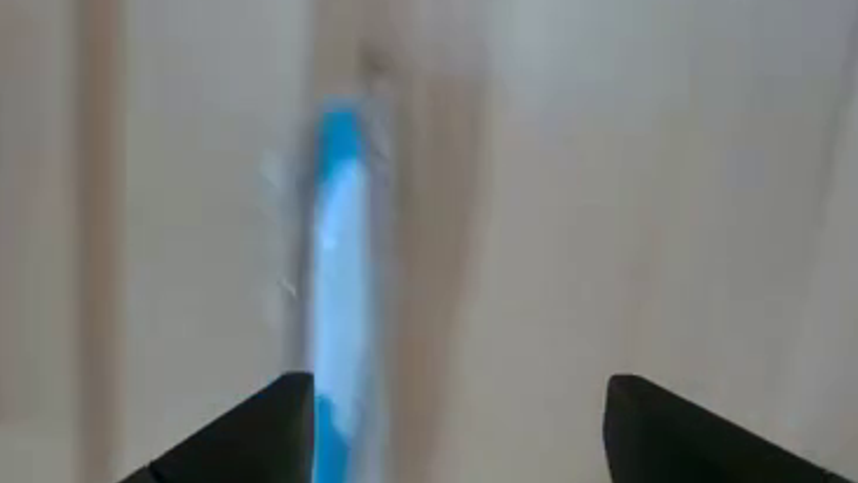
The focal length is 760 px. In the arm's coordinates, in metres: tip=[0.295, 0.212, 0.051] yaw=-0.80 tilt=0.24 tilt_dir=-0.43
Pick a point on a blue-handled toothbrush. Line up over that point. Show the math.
Blue-handled toothbrush: at (334, 296)
Spot straight below the gripper: (377, 288)
Offset right in the image ≈ -0.011 m
Offset up in the image ≈ 0.001 m
Image right, in the arm's axes = (cos(yaw), sin(yaw)) = (cos(-0.80), sin(-0.80)) = (0.697, -0.717)
Image up, in the arm's axes = (-sin(yaw), cos(yaw)) = (0.717, 0.697)
Move = offset right * image right + offset up * image up = -0.011 * (0.697, -0.717) + 0.001 * (0.717, 0.697) = (-0.007, 0.009) m
Target = tip + move = (0.295, 0.212) + (-0.007, 0.009) = (0.288, 0.221) m
Length of the move = sqrt((-0.007)^2 + 0.009^2) = 0.011 m
Already lined up (within 0.02 m)? 0.011 < 0.02, so yes
